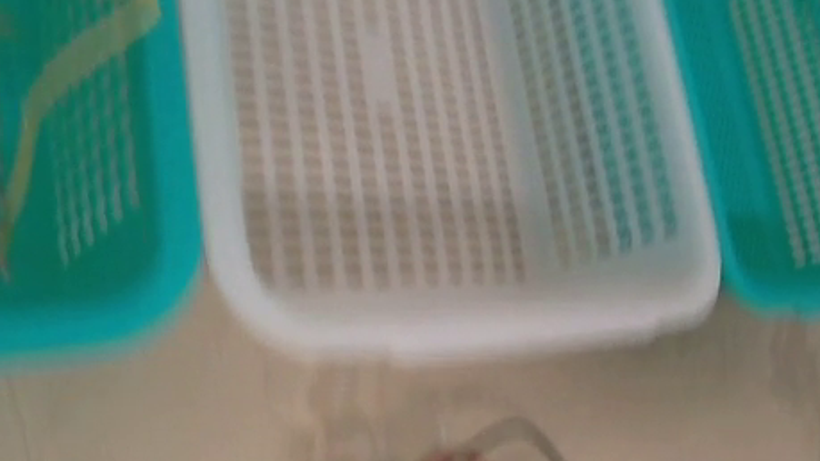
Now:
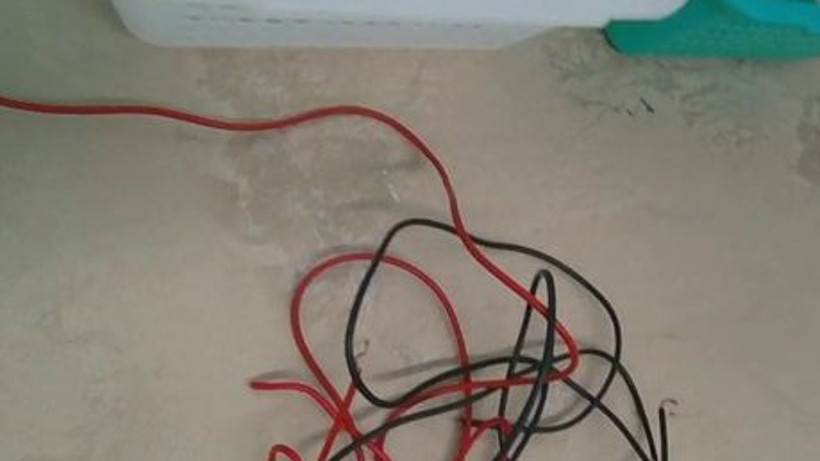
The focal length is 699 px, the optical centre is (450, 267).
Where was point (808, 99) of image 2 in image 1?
[779, 321]
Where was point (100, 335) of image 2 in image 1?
out of view
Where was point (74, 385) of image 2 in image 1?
out of view
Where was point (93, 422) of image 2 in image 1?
out of view
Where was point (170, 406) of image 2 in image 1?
out of view
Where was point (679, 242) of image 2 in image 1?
out of view
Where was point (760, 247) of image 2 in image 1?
out of view
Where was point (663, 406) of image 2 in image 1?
out of view
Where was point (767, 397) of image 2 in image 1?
out of view
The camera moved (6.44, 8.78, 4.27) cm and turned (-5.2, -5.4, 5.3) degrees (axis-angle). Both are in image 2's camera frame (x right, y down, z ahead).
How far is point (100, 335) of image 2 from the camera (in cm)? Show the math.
In image 1: out of view, so can't triangulate
Depth by eye ≈ 26.3 cm
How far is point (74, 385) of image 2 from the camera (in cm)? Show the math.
In image 1: out of view, so can't triangulate
Depth by eye ≈ 25.6 cm
